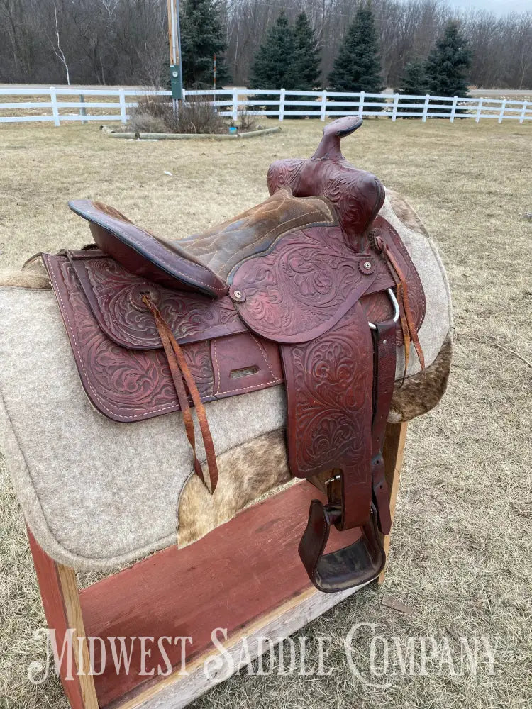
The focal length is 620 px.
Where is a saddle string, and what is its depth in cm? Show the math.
Position in the image: (182, 397)
Opposite edges: (147, 295), (213, 490)
Size in the image = √((213 - 147)² + (490 - 295)²) = 206 px
Actual size ≈ 31.4 cm
Distance = focal length · actual size / size in the image = 620 · 31.4 / 206 = 94.5 cm
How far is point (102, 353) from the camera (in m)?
0.918
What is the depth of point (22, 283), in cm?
98.4
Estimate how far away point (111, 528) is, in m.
0.894
